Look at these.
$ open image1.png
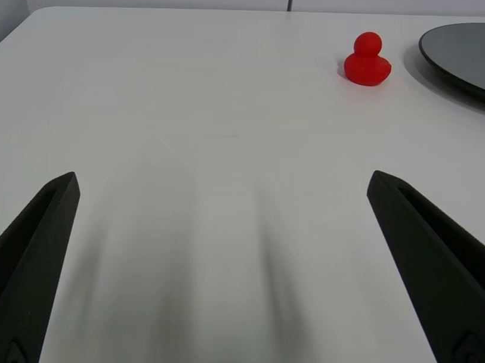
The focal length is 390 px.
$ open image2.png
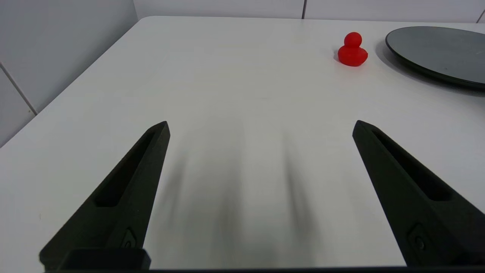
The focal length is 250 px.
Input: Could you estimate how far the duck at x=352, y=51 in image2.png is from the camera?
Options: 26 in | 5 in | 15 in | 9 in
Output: 15 in
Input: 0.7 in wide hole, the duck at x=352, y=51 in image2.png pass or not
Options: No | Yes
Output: No
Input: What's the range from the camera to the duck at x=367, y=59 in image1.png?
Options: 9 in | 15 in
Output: 15 in
